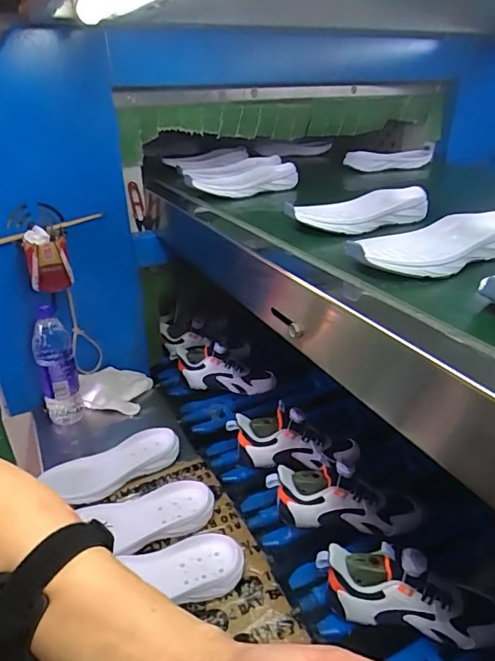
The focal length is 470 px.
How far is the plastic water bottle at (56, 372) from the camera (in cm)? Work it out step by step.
Edges: (44, 304), (65, 425)
Physical span ≈ 21.9 cm
Span in the image = √((65 - 44)² + (425 - 304)²) = 123 px
Depth = focal length · physical span / span in the image = 470 · 21.9 / 123 = 83.7 cm
